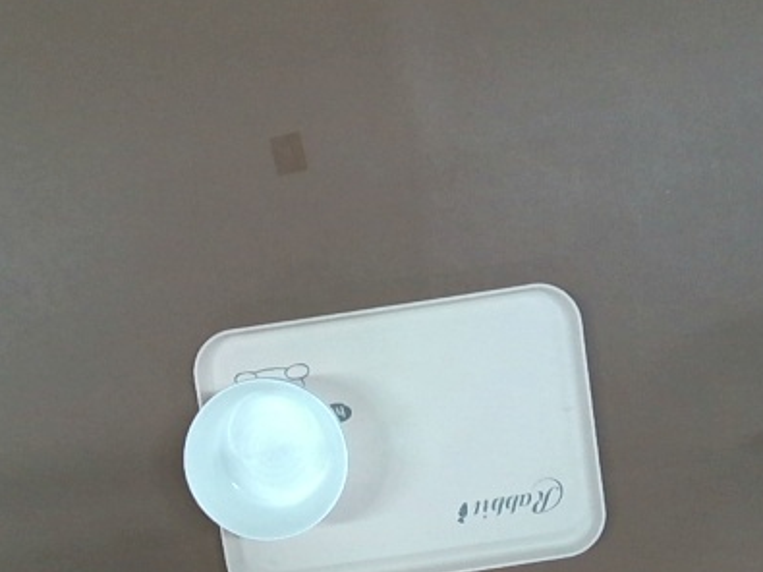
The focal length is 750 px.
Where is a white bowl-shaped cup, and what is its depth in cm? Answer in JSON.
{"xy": [263, 445], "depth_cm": 58.3}
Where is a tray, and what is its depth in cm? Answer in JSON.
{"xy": [460, 397], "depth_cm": 59.5}
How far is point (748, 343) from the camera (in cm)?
59.0
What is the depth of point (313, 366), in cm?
59.4
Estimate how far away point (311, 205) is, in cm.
58.4
